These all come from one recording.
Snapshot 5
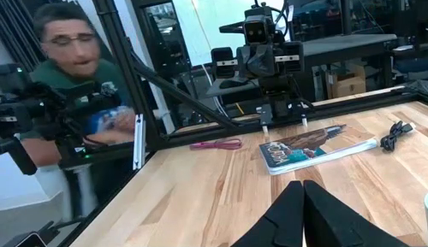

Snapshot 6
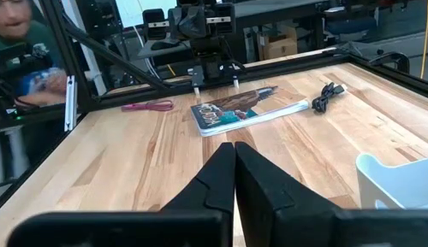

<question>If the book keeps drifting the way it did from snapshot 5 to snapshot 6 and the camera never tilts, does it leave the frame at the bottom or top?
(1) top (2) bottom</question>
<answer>1</answer>
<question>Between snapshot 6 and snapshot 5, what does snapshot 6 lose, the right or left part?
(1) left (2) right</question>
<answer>1</answer>
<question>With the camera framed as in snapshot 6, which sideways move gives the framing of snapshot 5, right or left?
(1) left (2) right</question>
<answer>1</answer>
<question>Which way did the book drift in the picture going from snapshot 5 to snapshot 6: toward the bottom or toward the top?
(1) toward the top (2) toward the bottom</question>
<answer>1</answer>
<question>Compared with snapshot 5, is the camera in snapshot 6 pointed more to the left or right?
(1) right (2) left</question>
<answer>1</answer>
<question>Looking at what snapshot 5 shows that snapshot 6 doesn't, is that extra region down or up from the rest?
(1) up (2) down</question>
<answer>1</answer>
